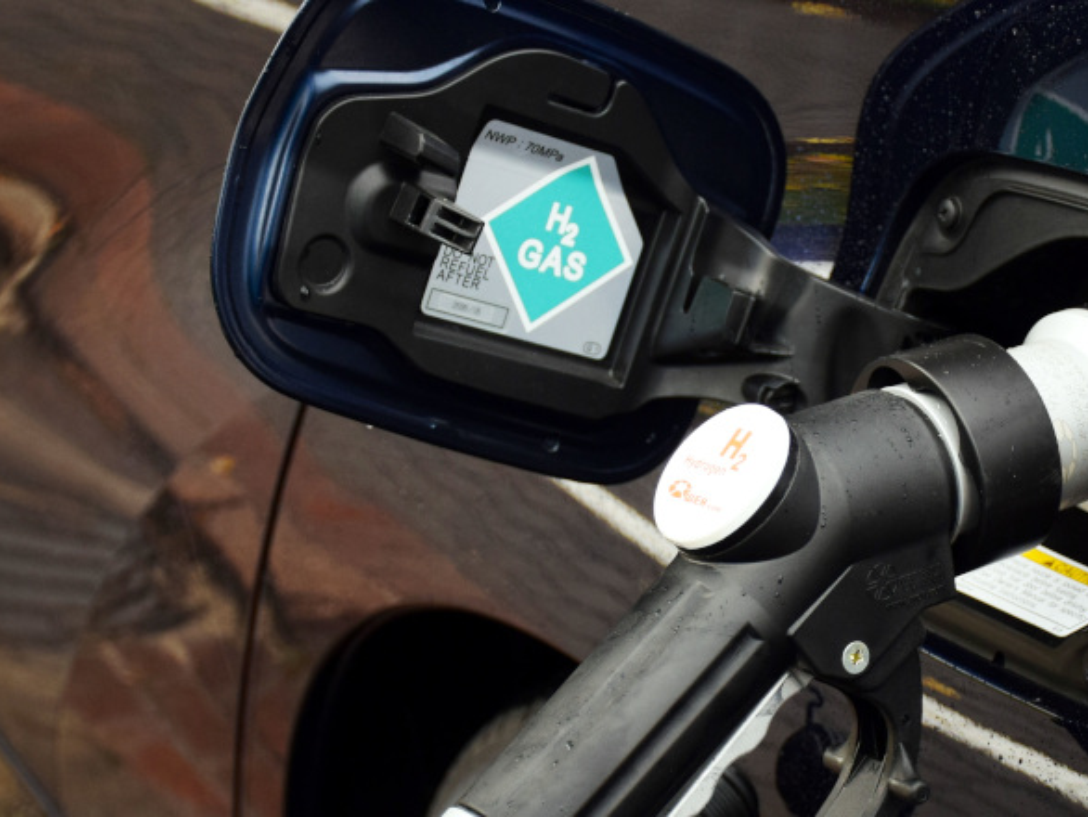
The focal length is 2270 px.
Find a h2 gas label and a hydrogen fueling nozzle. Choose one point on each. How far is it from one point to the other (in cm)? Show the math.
H2 gas label: pixel (539, 244), depth ~ 84.8 cm
Hydrogen fueling nozzle: pixel (966, 427), depth ~ 71.9 cm
Difference across the image ~ 16.1 cm
Depth difference = 84.8 - 71.9 = 12.9 cm
Total distance = sqrt(difference across the image**2 + depth difference**2) = sqrt(16.1**2 + 12.9**2) = 20.6 cm
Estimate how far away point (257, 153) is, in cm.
80.3
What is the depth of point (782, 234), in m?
0.879
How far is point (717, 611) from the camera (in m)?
0.703
